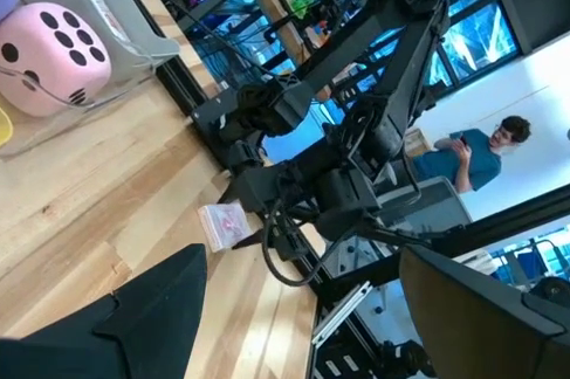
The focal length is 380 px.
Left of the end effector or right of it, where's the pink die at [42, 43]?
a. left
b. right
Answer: a. left
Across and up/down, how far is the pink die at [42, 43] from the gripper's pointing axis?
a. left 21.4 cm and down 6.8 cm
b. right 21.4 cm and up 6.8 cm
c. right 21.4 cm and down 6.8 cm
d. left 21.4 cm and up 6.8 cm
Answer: d. left 21.4 cm and up 6.8 cm
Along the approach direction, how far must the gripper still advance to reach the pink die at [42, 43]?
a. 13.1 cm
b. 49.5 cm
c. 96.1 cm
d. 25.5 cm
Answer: d. 25.5 cm
